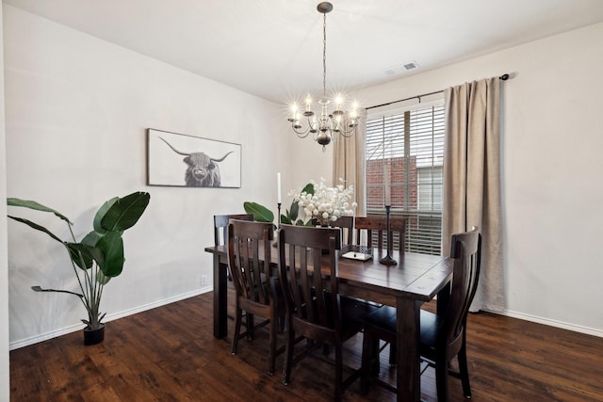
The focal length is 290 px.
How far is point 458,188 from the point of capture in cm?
322

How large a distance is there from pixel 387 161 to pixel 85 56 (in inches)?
138

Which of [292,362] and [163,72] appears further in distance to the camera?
[163,72]

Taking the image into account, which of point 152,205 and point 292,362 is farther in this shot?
point 152,205

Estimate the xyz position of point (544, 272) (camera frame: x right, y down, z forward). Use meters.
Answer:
(2.38, 0.70, 2.83)

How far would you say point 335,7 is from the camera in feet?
7.69

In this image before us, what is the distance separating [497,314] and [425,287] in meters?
2.13

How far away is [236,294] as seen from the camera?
7.40 ft

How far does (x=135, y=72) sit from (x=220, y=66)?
0.91m

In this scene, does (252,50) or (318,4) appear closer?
(318,4)

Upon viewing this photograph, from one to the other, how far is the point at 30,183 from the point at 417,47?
3.81 meters

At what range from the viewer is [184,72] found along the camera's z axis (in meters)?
3.50

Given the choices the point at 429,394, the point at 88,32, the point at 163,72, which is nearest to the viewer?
the point at 429,394

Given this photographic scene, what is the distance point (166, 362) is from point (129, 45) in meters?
3.01

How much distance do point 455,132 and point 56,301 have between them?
4314 millimetres

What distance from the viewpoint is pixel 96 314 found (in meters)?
2.48

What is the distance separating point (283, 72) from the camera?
354 cm

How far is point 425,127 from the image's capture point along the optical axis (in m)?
3.59

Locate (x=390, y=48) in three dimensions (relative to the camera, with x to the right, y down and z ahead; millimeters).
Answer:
(920, -1577, 2979)

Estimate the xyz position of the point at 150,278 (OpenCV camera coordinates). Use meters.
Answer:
(-1.68, 0.86, 3.21)

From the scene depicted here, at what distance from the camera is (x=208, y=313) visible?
3096 mm

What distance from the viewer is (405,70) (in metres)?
3.47

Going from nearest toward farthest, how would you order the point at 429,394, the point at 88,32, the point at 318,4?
the point at 429,394 < the point at 318,4 < the point at 88,32
